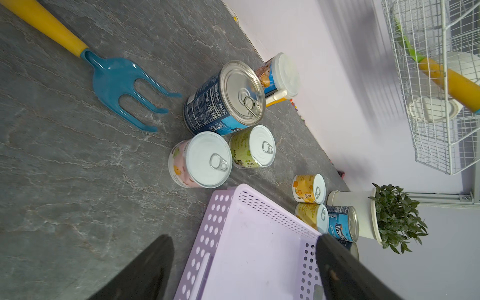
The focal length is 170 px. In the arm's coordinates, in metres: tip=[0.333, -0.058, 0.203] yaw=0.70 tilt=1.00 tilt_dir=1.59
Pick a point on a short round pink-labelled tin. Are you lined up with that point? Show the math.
Short round pink-labelled tin: at (200, 156)
Spot straight below the gripper: (143, 214)
Gap right in the picture ≈ 0.042 m
Gap up in the picture ≈ 0.069 m
Picture right, in the arm's axes = (cos(yaw), sin(yaw)) = (cos(0.70), sin(0.70)) = (0.765, 0.644)
Picture up, in the arm's axes = (-sin(yaw), cos(yaw)) = (-0.644, 0.765)
Move = gap right × picture right + gap up × picture up = 0.042 × (0.765, 0.644) + 0.069 × (-0.644, 0.765) = (-0.012, 0.080) m
Goal = tip + move = (0.333, -0.058) + (-0.012, 0.080) = (0.321, 0.022) m
Length of the move = √((-0.012)² + 0.080²) = 0.081 m
Lined up (within 0.02 m)? 0.081 ≥ 0.02, so no
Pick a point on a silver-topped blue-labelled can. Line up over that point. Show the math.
Silver-topped blue-labelled can: at (225, 106)
Spot straight below the gripper: (143, 214)
Gap right in the picture ≈ 0.046 m
Gap up in the picture ≈ 0.122 m
Picture right, in the arm's axes = (cos(yaw), sin(yaw)) = (cos(0.70), sin(0.70)) = (0.765, 0.644)
Picture up, in the arm's axes = (-sin(yaw), cos(yaw)) = (-0.644, 0.765)
Move = gap right × picture right + gap up × picture up = 0.046 × (0.765, 0.644) + 0.122 × (-0.644, 0.765) = (-0.043, 0.123) m
Goal = tip + move = (0.333, -0.058) + (-0.043, 0.123) = (0.290, 0.065) m
Length of the move = √((-0.043)² + 0.123²) = 0.130 m
Lined up before moving (within 0.02 m)? 0.130 ≥ 0.02, so no
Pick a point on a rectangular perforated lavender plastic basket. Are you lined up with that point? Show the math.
Rectangular perforated lavender plastic basket: at (252, 257)
Spot straight below the gripper: (143, 214)
Gap right in the picture ≈ 0.202 m
Gap up in the picture ≈ -0.093 m
Picture right, in the arm's axes = (cos(yaw), sin(yaw)) = (cos(0.70), sin(0.70)) = (0.765, 0.644)
Picture up, in the arm's axes = (-sin(yaw), cos(yaw)) = (-0.644, 0.765)
Move = gap right × picture right + gap up × picture up = 0.202 × (0.765, 0.644) + (-0.093) × (-0.644, 0.765) = (0.214, 0.059) m
Goal = tip + move = (0.333, -0.058) + (0.214, 0.059) = (0.547, 0.001) m
Length of the move = √(0.214² + 0.059²) = 0.222 m
Lined up (within 0.02 m)? 0.222 ≥ 0.02, so no
